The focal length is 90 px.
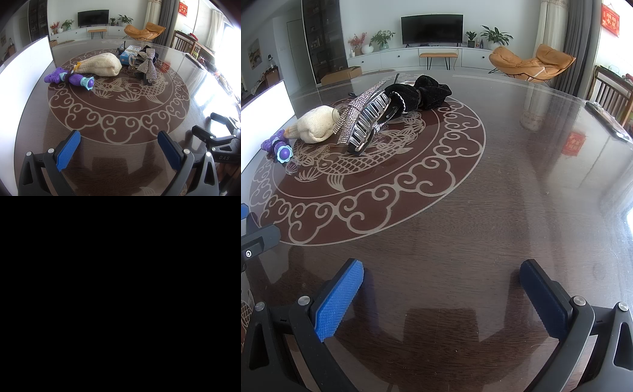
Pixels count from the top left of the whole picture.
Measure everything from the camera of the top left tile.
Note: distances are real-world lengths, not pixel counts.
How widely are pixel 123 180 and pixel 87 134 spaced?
78mm

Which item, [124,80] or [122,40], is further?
[122,40]

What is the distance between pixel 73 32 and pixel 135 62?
2.852 metres

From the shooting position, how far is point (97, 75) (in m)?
0.197

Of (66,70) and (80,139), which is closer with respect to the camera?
(80,139)

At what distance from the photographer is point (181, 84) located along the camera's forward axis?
0.215 m

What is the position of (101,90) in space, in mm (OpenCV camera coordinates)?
(-31, -26, 169)

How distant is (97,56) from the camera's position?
0.170 metres

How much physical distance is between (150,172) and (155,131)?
6.2cm

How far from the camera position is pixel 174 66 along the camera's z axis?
28.7 centimetres

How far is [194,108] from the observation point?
0.164 metres

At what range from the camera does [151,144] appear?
0.116 m

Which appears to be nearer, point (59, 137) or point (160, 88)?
point (59, 137)

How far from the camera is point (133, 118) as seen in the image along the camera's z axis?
13.9 cm

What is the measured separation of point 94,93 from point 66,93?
0.058 meters

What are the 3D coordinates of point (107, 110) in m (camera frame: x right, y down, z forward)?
(-0.017, 0.009, 0.144)

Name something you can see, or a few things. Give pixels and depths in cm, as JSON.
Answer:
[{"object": "cream knit pouch", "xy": [101, 64], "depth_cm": 16.4}, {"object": "counter", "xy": [135, 120], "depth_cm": 13.7}]

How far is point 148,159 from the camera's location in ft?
0.334
